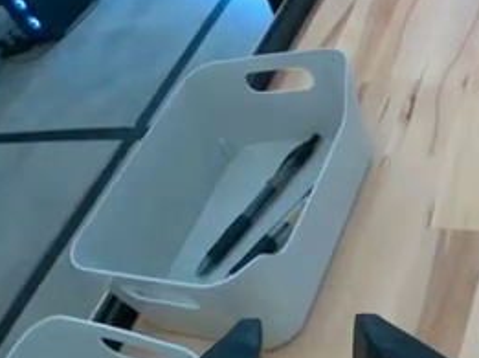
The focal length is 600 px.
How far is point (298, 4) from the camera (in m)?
0.60
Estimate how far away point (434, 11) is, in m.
0.52
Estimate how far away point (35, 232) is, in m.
2.18
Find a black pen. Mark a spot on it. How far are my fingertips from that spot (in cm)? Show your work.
Where the fingertips would meet: pixel (305, 343), depth ≈ 11.0 cm
Black pen: pixel (300, 156), depth ≈ 45.6 cm
Ahead = object depth − fingertip depth = 45.6 − 11.0 = 34.6 cm
Right of the fingertips ≈ 2.8 cm
Down from the fingertips ≈ -8.2 cm
Distance = √(ahead² + right² + down²) = √(34.6² + 2.8² + (-8.2)²) = 35.7 cm
